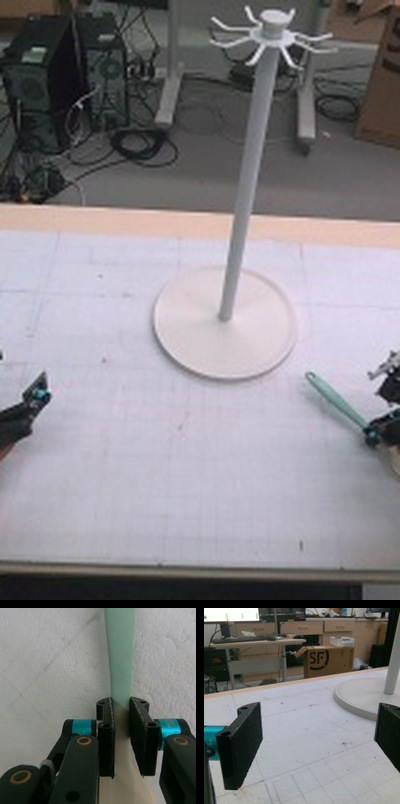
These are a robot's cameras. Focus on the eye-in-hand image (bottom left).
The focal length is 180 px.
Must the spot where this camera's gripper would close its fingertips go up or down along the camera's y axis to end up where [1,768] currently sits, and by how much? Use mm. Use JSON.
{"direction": "down", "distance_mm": 37}

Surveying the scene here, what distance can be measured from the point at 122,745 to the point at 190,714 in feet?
0.169

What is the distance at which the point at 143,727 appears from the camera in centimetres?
7.6

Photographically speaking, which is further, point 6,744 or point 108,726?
point 6,744

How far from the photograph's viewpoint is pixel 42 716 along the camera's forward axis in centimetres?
12.2

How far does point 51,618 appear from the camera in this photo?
12.1 cm

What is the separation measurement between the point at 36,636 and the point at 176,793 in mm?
121

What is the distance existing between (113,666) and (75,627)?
0.045m

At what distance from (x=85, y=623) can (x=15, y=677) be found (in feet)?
0.198

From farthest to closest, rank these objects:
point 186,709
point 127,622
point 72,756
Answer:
point 186,709 → point 127,622 → point 72,756

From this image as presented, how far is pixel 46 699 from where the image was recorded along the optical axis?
0.122 metres

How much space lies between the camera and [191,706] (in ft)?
0.371

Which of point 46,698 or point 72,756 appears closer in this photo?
point 72,756

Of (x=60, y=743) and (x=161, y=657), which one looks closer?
(x=60, y=743)

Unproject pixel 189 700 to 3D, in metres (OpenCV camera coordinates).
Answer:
(0.060, -0.003, 0.113)

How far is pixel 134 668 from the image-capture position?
0.374ft

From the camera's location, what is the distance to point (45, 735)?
122 millimetres

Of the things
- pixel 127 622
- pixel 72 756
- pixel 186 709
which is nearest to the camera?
pixel 72 756

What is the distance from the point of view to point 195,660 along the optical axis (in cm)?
11.3

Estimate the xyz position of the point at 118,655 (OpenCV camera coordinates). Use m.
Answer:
(0.011, -0.027, 0.095)

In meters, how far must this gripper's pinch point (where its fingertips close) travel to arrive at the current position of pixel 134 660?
0.037

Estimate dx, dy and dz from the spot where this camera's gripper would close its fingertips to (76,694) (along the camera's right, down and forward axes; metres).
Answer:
(-0.026, -0.014, 0.008)

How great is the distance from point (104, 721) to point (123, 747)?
0.095ft

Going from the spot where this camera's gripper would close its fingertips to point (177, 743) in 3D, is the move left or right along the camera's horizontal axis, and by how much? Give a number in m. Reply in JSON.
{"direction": "right", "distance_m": 0.018}

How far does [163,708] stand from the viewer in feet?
0.377

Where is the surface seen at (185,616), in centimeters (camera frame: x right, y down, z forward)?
(5.7, -5.8, 11.3)

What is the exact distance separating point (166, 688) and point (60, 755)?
80 mm
